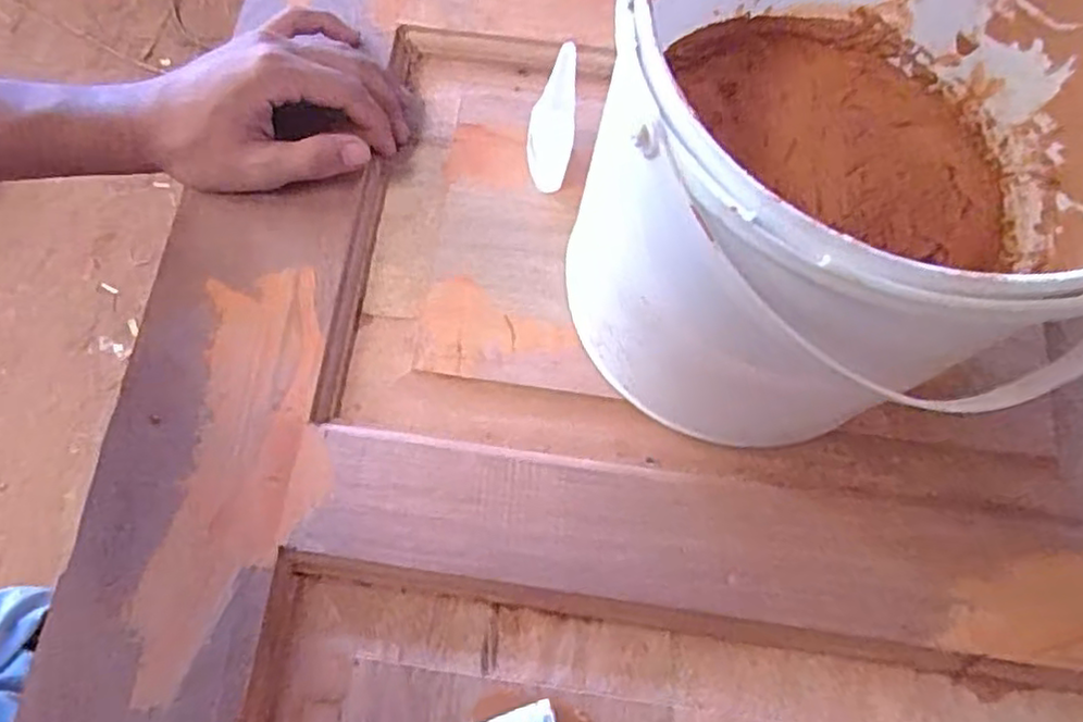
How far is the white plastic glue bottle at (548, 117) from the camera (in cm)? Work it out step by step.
Opposite edges: (565, 42), (547, 194)
Actual size ≈ 7.7 cm
Apparent size = √((565 − 547)² + (194 − 42)²) = 153 px
Focal length ≈ 720 px
Depth = focal length × actual size ÷ apparent size = 720 × 7.7 ÷ 153 = 36.2 cm
